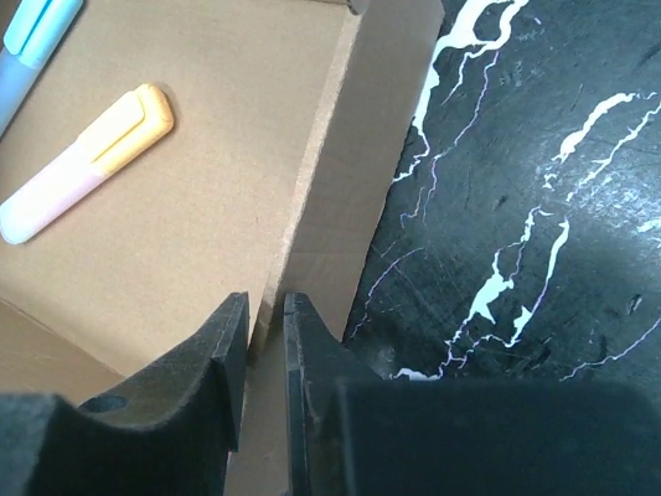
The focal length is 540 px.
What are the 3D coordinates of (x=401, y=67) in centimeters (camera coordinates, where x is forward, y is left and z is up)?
(16.6, -2.1, 5.5)

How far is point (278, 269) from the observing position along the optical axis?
140 mm

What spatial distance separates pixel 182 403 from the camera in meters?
0.071

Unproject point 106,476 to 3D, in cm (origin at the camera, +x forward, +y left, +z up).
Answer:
(4.3, 1.9, -1.9)

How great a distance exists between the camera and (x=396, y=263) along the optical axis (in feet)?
0.631

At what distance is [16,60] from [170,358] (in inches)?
9.46

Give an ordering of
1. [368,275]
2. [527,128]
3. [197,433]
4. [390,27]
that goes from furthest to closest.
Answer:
[368,275] > [527,128] > [390,27] > [197,433]

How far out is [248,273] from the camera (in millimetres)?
214

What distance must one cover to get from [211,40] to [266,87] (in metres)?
0.036

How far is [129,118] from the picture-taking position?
224 millimetres

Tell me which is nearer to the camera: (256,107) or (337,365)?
(337,365)

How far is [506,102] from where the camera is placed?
0.178m

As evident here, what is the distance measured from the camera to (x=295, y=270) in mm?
145

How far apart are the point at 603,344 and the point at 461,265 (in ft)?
0.154

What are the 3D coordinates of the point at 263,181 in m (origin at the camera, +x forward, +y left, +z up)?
(0.211, 0.027, 0.026)

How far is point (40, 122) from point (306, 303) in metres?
0.213

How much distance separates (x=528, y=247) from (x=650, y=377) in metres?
0.050

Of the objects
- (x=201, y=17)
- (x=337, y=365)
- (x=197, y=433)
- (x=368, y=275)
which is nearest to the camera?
(x=197, y=433)

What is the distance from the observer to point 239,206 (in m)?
0.215

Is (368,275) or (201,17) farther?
(201,17)

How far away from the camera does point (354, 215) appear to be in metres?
0.170

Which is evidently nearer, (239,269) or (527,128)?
(527,128)
